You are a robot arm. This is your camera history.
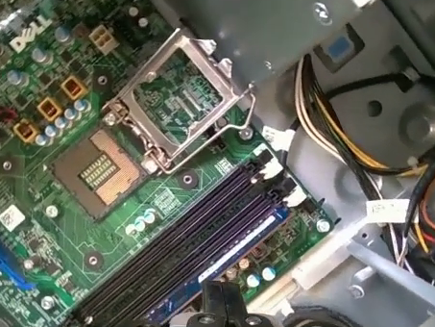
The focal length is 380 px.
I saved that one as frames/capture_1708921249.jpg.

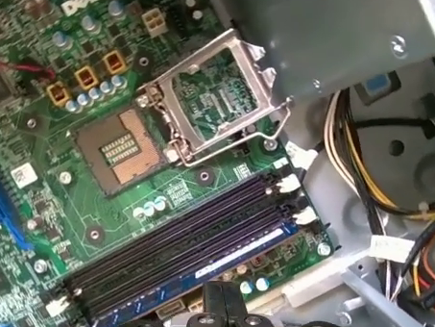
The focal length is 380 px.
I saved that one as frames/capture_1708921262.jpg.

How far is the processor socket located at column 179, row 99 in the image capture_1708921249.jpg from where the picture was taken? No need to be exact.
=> 22 centimetres.
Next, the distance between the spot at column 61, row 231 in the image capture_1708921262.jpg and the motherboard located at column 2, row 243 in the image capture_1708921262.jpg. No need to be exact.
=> 4 centimetres.
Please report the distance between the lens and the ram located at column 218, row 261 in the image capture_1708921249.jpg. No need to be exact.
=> 20 centimetres.
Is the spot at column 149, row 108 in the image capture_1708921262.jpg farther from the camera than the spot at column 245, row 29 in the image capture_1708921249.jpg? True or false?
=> True.
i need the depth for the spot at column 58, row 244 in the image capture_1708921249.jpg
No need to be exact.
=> 22 centimetres.
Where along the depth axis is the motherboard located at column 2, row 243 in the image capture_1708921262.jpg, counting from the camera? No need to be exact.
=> 22 centimetres.
